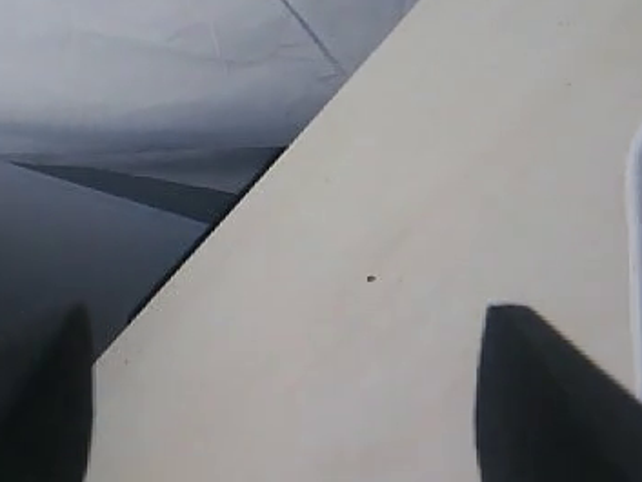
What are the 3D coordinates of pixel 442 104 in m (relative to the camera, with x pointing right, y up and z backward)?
(0.078, 0.087, -0.569)

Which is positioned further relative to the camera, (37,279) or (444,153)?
(37,279)

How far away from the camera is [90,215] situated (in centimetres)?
142.6

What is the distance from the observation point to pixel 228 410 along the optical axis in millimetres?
707

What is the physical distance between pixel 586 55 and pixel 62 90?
23.77 inches

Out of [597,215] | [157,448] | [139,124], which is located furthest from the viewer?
[139,124]

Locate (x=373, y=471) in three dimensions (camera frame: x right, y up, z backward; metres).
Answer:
(0.029, -0.127, -0.523)

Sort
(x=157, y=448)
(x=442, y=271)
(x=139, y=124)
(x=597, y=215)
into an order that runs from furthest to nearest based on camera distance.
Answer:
(x=139, y=124)
(x=157, y=448)
(x=442, y=271)
(x=597, y=215)

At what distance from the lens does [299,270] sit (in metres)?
0.675

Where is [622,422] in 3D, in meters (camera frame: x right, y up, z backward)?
(0.029, -0.017, -0.092)

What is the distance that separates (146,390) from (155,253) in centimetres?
66.8

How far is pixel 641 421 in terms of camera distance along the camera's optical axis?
0.093 meters

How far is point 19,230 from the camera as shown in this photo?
1445 millimetres

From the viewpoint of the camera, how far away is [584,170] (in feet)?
1.452

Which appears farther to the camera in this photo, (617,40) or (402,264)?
(402,264)

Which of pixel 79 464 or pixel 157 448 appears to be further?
pixel 157 448

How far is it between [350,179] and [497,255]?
18.7 centimetres

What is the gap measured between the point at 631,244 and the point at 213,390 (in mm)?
432

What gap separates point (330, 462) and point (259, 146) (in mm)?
541

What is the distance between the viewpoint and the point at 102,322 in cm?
171.1

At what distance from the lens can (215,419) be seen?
722 millimetres

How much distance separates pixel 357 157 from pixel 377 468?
224 millimetres

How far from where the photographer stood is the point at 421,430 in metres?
0.497
